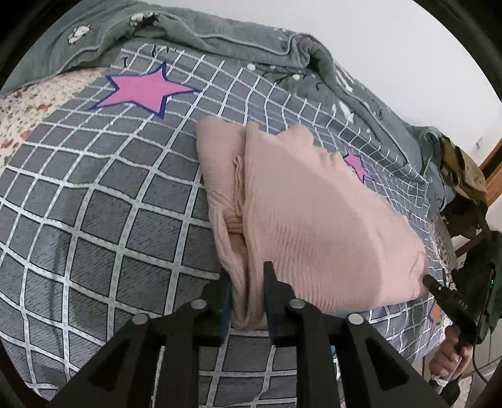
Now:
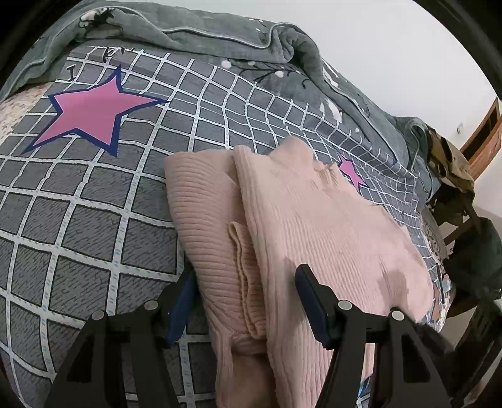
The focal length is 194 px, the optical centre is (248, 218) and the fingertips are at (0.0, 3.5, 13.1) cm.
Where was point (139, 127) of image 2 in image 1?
[180, 105]
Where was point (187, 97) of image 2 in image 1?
[218, 90]
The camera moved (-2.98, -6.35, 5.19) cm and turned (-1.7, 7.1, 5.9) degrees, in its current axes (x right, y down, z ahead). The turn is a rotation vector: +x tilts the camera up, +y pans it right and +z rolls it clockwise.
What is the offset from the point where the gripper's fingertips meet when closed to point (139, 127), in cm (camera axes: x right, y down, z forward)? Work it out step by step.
Match in image 1: (180, 105)
Lens distortion: too large to triangulate
Estimated depth ≈ 16.2 cm
Right of the camera ≈ -11.3 cm
Down from the camera ≈ -9.4 cm
Offset = (right, down, depth) - fingertips = (-11.3, -9.4, 16.2) - (0.0, 3.5, 13.1) = (-11.3, -12.9, 3.1) cm
Would closing now pinch that exact spot? no
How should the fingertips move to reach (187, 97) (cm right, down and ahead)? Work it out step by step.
Match in image 1: (218, 90)
Lens distortion: too large to triangulate
Estimated depth ≈ 24.3 cm
Right of the camera ≈ -9.3 cm
Down from the camera ≈ -18.5 cm
Offset = (right, down, depth) - fingertips = (-9.3, -18.5, 24.3) - (0.0, 3.5, 13.1) = (-9.3, -22.0, 11.2) cm
Would closing now pinch that exact spot? no
